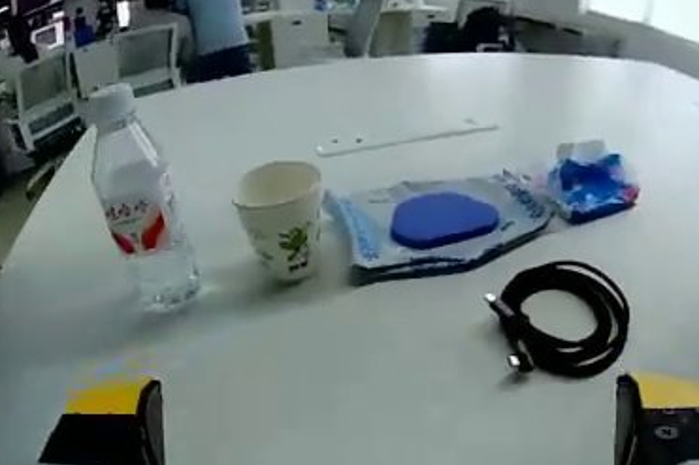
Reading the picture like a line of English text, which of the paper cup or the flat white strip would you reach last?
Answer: The flat white strip.
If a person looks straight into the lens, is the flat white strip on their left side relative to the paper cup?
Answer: Yes.
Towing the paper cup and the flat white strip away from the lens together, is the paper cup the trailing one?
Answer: Yes.
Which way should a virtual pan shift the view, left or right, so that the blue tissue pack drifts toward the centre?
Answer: Right.
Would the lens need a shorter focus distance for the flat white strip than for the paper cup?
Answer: No.
